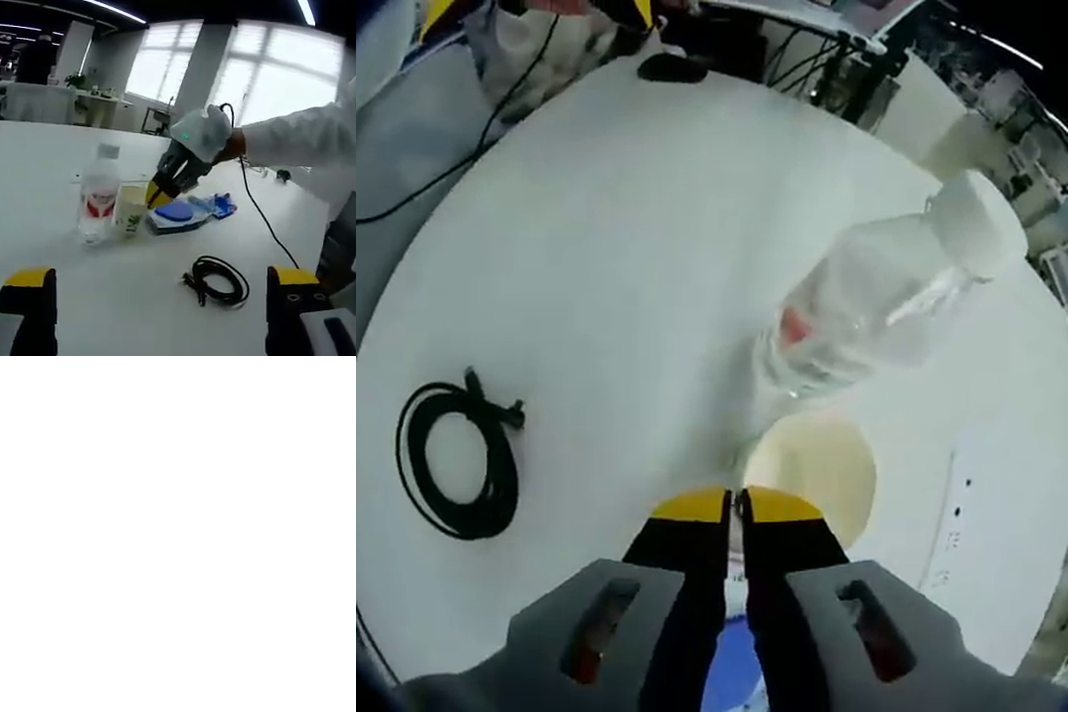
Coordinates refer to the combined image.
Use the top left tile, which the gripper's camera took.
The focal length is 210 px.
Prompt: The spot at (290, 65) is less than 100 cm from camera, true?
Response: no

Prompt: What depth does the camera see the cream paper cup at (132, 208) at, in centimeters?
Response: approx. 35.8 cm

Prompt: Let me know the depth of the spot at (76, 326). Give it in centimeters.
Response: approx. 18.4 cm

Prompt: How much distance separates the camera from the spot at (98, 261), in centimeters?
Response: approx. 30.0 cm

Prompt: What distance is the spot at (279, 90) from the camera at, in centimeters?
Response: approx. 228.5 cm

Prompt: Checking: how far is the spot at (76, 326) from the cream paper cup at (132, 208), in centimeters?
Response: approx. 22.0 cm

